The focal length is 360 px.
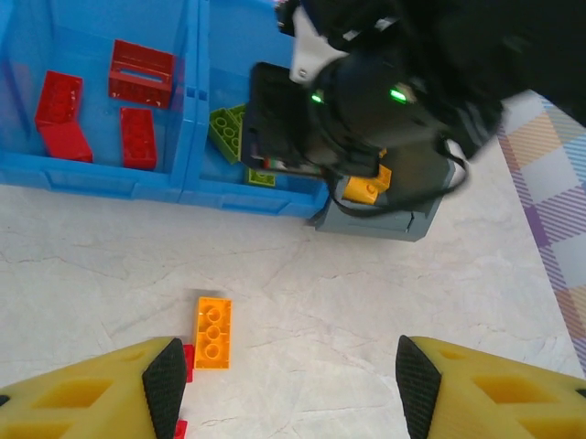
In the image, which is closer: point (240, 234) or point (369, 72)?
point (369, 72)

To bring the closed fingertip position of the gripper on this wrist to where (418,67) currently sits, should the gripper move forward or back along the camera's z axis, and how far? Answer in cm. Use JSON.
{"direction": "forward", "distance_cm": 5.1}

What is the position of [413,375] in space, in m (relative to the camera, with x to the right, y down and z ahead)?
(0.029, 0.036, 0.082)

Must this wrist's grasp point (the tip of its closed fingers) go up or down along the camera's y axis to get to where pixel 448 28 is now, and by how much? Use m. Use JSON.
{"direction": "up", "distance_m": 0.102}

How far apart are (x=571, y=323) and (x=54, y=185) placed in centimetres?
82.6

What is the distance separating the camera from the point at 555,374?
0.068 meters

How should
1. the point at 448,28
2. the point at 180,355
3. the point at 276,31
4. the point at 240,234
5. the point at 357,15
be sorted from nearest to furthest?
1. the point at 180,355
2. the point at 448,28
3. the point at 357,15
4. the point at 240,234
5. the point at 276,31

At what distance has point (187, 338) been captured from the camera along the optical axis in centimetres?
33.6

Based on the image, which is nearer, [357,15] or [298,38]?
[357,15]

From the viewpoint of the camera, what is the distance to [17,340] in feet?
0.926

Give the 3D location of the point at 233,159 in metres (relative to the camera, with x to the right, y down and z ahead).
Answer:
(-0.063, -0.072, 0.424)

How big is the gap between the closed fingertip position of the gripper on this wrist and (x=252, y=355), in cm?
28.2

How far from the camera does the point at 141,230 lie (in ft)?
1.176

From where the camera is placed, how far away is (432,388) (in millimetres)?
72

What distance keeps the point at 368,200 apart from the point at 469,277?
0.209 metres

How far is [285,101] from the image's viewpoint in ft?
0.767

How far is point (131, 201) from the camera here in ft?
1.201

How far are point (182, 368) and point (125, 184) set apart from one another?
26.6 cm

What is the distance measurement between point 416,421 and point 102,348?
29.8cm

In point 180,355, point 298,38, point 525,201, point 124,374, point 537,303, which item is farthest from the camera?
point 525,201

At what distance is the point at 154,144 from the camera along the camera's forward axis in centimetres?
37.6

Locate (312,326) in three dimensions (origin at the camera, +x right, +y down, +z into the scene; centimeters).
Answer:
(2.8, 11.6, 39.6)

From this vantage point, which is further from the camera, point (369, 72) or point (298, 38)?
point (298, 38)

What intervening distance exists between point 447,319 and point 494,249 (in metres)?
0.189

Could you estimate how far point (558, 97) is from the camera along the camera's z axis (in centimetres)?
11.3

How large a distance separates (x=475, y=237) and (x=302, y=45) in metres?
0.477

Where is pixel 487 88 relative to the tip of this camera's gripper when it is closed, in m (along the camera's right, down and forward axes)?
(0.069, -0.081, 0.031)
